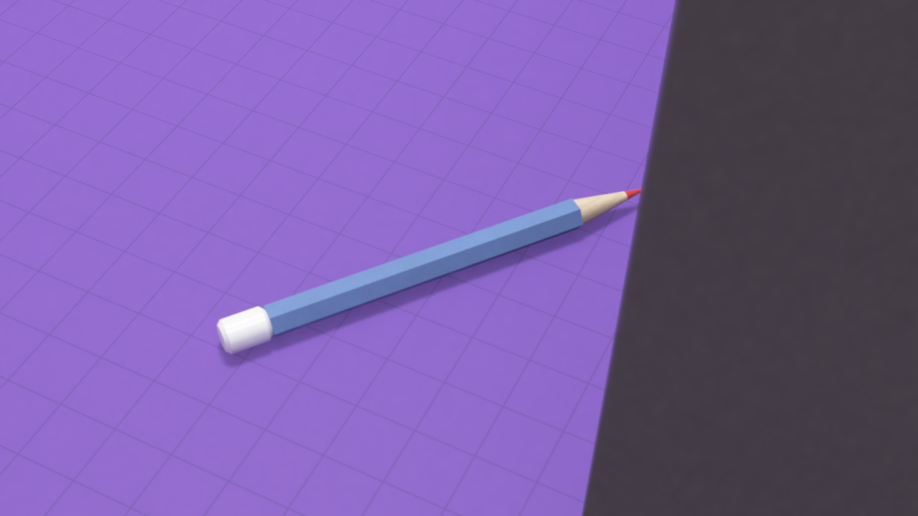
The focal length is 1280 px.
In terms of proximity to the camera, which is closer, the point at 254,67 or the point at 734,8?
the point at 734,8

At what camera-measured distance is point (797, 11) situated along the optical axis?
129 millimetres

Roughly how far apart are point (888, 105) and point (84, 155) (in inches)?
9.84

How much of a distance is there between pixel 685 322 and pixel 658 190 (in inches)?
0.90

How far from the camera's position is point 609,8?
38.4cm

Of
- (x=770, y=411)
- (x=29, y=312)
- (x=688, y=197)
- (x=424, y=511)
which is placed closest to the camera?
(x=688, y=197)

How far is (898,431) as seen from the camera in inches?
6.55

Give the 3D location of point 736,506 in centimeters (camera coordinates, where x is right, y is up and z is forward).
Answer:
(4.2, -3.8, 19.3)

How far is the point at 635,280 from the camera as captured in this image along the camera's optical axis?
16.7 cm

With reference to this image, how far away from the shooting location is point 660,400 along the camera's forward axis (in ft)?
0.600

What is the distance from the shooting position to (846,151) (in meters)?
0.139

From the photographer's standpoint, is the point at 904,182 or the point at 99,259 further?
the point at 99,259

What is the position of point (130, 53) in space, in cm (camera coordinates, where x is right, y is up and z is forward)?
(-9.4, 5.9, 36.5)

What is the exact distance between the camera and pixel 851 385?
0.164 meters

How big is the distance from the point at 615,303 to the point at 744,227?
0.507 feet

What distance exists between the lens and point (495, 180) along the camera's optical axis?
1.095 feet

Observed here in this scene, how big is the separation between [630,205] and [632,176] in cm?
1.1

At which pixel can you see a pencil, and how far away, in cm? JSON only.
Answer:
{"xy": [411, 271], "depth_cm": 30.2}
